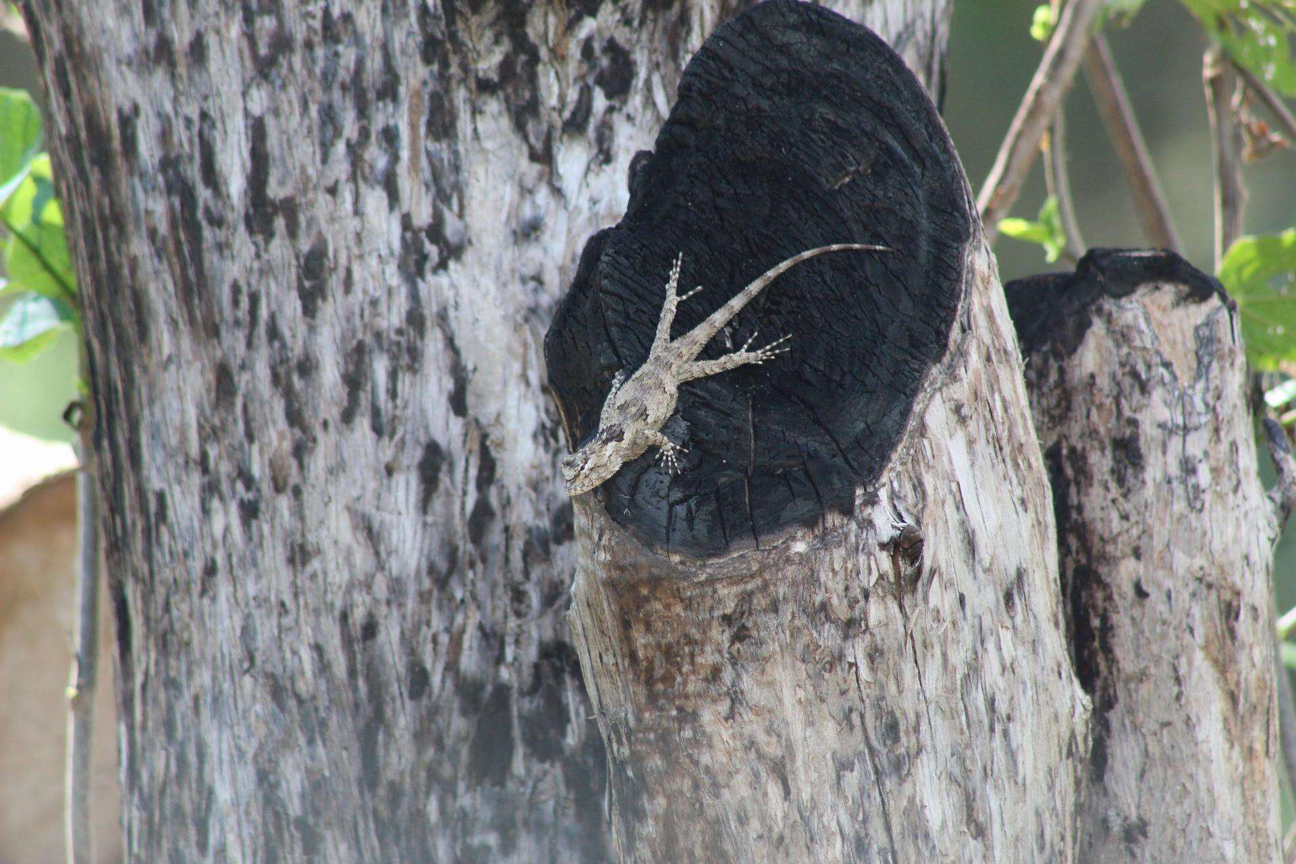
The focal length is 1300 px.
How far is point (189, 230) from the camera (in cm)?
69.7
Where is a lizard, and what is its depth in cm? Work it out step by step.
Position in the image: (666, 376)
Edge pixels: (565, 487), (835, 244)
Apparent size = sqrt((835 - 565)**2 + (487 - 244)**2) = 363 px
True size ~ 16.5 cm
Depth = focal length * true size / apparent size = 1300 * 16.5 / 363 = 59.1 cm
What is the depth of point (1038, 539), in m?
0.590
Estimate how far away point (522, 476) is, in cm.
70.4
